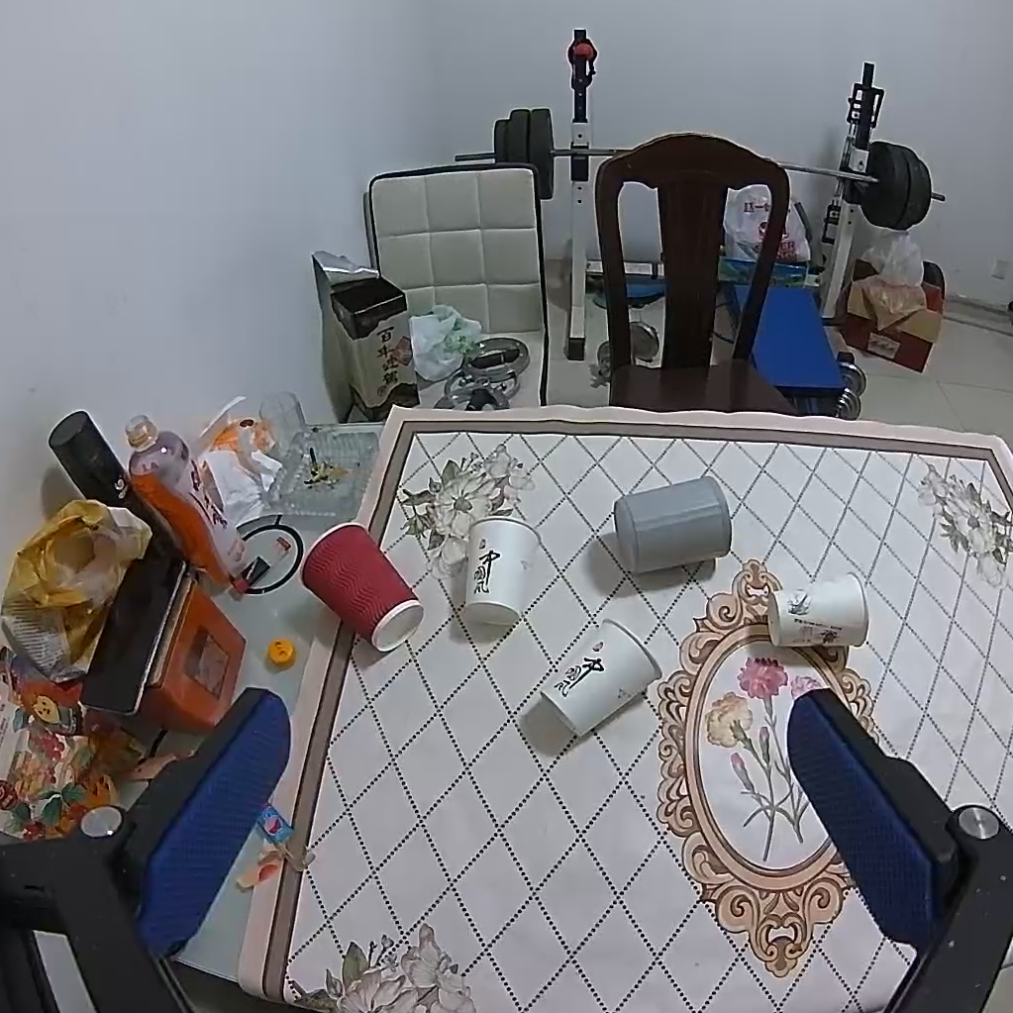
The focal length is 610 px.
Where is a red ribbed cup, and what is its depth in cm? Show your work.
Pixel: (360, 585)
Endpoints: (320, 538), (403, 641)
Span in pixels = sqrt((403 - 320)**2 + (641 - 538)**2) = 132 px
Real span ~ 12.5 cm
Depth = focal length * real span / span in pixels = 610 * 12.5 / 132 = 57.8 cm
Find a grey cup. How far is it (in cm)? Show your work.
Pixel: (670, 524)
Endpoints: (616, 541), (730, 514)
Span in pixels = sqrt((730 - 616)**2 + (541 - 514)**2) = 117 px
Real span ~ 11.2 cm
Depth = focal length * real span / span in pixels = 610 * 11.2 / 117 = 58.4 cm
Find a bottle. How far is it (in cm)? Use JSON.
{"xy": [177, 498], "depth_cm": 51.8}
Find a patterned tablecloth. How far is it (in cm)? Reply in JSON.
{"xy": [976, 735], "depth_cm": 44.9}
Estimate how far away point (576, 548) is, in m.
0.630
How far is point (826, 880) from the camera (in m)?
0.391
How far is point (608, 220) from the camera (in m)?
1.106
